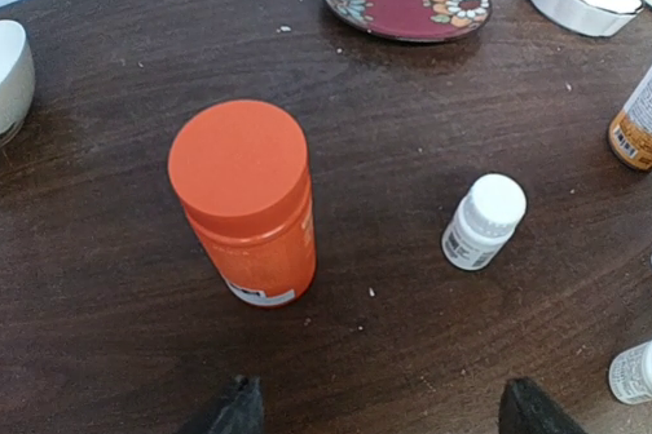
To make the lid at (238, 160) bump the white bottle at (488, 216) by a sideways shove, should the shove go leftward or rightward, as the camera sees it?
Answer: rightward
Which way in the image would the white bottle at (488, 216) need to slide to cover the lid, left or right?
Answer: left
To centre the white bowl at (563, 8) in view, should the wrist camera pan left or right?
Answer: right
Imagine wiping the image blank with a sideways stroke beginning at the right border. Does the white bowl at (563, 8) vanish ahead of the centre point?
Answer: yes
